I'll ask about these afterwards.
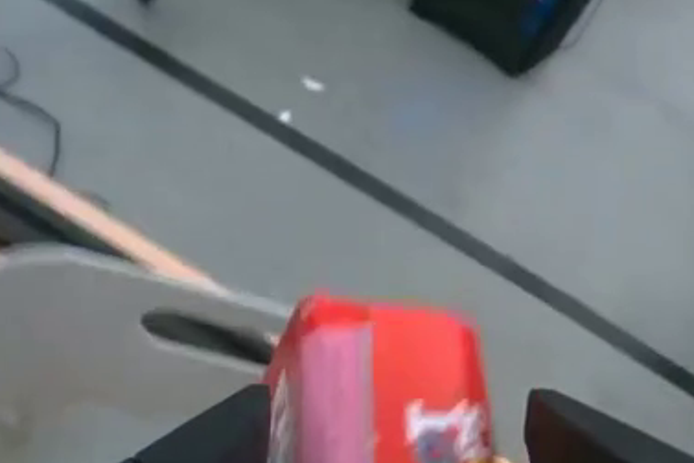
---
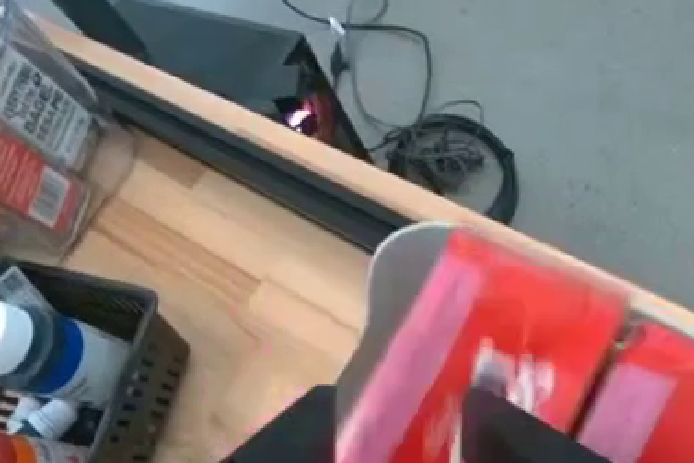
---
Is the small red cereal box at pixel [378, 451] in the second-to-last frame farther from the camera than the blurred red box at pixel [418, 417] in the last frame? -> nope
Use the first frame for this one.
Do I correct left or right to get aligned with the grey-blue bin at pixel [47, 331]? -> left
